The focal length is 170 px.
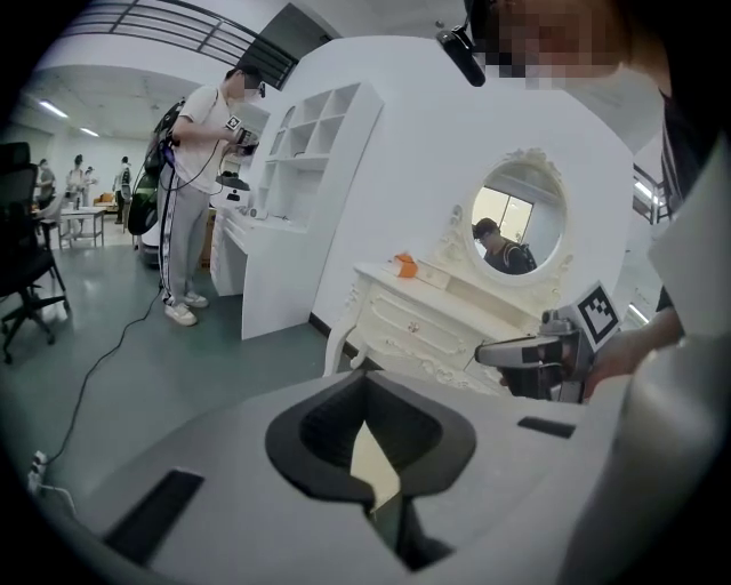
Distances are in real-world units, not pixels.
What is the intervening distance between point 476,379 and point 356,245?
39.36 inches

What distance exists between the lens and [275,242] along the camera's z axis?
35.98 inches

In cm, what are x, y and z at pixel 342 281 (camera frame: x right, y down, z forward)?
(-16.6, -6.0, 124.3)

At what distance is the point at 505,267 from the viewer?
2.244 feet

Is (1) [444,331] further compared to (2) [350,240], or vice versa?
(2) [350,240]

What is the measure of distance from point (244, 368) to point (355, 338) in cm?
74.9

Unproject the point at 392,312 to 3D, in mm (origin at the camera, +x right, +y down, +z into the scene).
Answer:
(89, 73, 549)

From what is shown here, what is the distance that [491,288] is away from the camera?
706mm

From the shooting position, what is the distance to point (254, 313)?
1000 mm

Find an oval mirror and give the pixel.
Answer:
[519,216]

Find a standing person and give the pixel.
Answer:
(201, 193)

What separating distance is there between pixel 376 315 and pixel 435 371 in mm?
271

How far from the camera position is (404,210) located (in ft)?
3.098

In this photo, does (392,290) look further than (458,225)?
No

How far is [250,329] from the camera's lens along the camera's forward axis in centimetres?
102.4

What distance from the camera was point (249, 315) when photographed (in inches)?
38.47

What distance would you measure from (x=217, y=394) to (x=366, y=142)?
1793 mm

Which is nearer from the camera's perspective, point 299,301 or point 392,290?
point 392,290

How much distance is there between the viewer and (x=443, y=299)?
0.574 metres
